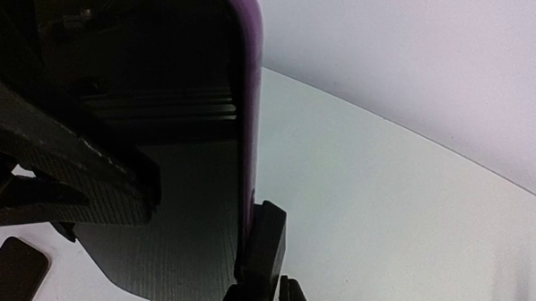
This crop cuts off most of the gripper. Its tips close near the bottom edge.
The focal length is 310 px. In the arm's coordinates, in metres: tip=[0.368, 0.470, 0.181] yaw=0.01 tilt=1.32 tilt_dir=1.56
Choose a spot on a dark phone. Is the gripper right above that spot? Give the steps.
Dark phone: pixel (12, 279)
Going straight down, the gripper lands at: (259, 297)
Offset right in the picture ≈ -0.251 m
Offset up in the picture ≈ 0.045 m
Picture right, in the arm's axes = (cos(yaw), sin(yaw)) = (cos(0.01), sin(0.01)) = (1.000, 0.010)
Picture up, in the arm's axes = (-sin(yaw), cos(yaw)) = (-0.010, 1.000)
Move = offset right * picture right + offset up * picture up = -0.251 * (1.000, 0.010) + 0.045 * (-0.010, 1.000) = (-0.251, 0.042) m
Target = tip + move = (0.368, 0.470) + (-0.251, 0.042) = (0.117, 0.512) m
Length of the move = sqrt((-0.251)^2 + 0.042^2) = 0.254 m
Lined up (within 0.02 m)? 0.254 >= 0.02, so no
